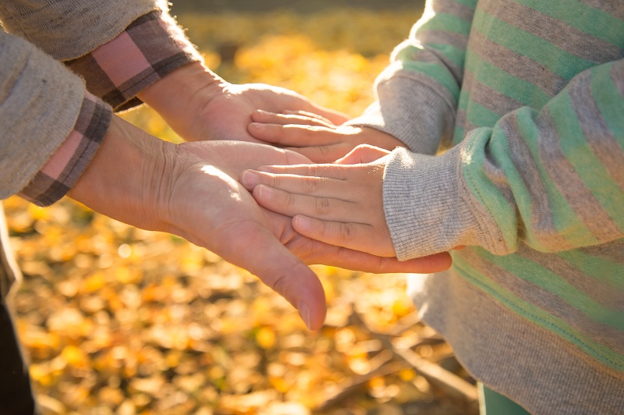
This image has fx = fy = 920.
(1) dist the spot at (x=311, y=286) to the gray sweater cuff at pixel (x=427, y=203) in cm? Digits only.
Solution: 9.0
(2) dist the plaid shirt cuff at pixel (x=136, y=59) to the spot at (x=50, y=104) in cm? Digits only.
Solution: 13.1
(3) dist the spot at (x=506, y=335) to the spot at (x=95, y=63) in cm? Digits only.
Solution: 32.2
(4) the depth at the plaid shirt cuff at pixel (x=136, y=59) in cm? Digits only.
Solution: 62.5
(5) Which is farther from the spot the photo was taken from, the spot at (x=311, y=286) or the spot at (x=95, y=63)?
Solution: spot at (x=95, y=63)
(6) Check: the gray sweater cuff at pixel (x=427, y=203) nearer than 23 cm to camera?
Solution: No
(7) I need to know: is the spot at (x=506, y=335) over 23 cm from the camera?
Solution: Yes
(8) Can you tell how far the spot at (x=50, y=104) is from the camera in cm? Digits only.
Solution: 50.5
